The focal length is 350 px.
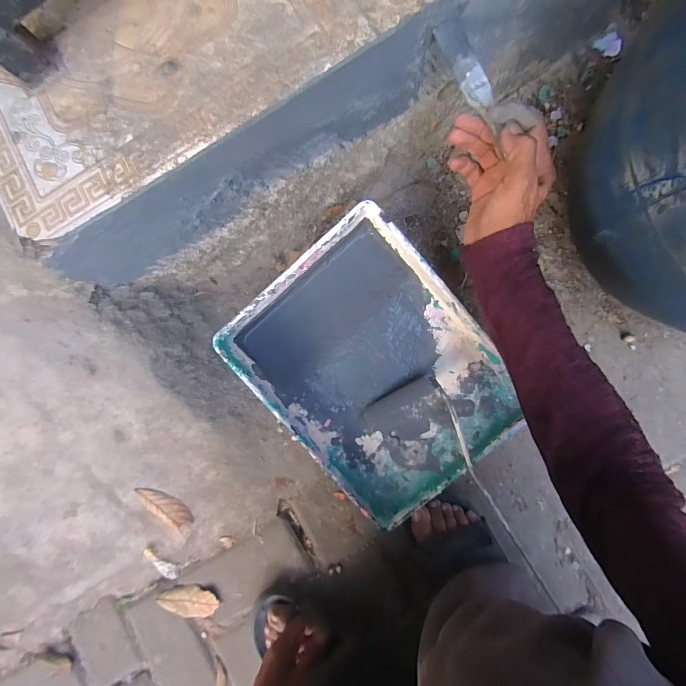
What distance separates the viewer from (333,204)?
50.5 cm

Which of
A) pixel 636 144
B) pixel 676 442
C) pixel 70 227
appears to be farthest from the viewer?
pixel 676 442

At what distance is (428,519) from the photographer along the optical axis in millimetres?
487

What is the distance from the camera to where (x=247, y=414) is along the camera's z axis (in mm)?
537

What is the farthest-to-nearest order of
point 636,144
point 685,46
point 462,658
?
point 636,144, point 685,46, point 462,658

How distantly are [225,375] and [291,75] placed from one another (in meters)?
0.385

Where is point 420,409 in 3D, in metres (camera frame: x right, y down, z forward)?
(0.109, 0.095, 0.500)

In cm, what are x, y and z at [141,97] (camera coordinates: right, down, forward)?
(-19.6, -23.9, 34.4)

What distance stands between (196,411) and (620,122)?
57.0 centimetres

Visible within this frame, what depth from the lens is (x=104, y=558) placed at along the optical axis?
552 millimetres

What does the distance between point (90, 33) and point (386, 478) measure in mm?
615

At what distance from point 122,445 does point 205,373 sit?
0.152 m

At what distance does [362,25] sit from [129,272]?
0.368 metres

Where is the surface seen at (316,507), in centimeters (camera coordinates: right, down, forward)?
(-4.1, 25.0, 53.8)

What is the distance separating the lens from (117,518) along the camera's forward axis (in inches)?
21.20

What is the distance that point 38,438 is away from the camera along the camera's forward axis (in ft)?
1.590

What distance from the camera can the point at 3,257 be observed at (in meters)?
0.376

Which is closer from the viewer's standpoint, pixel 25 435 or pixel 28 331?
pixel 28 331

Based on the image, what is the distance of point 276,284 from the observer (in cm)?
45.9

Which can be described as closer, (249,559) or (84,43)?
(84,43)

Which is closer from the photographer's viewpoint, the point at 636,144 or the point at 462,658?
the point at 462,658

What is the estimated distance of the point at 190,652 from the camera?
0.550m

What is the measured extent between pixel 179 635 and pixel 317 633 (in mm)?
260
